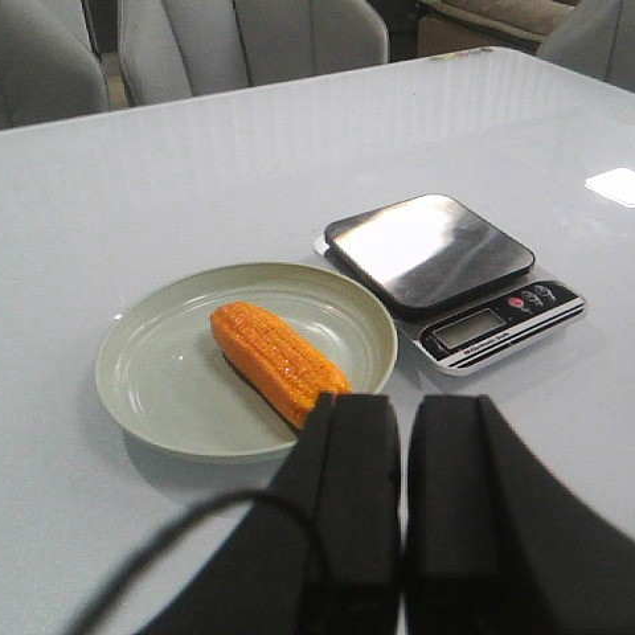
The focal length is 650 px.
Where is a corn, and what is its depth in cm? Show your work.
Location: (279, 363)
Opposite edges: (250, 383), (298, 335)
Span in the image = √((298 - 250)² + (383 - 335)²) = 68 px
Actual span ≈ 4.3 cm
Depth = focal length × actual span / span in the image = 650 × 4.3 / 68 = 41.1 cm
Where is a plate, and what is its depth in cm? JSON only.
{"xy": [168, 384], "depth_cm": 43.4}
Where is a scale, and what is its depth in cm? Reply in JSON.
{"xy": [465, 291], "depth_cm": 48.8}
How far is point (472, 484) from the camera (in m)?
0.090
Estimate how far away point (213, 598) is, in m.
0.064
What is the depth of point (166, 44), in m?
1.076
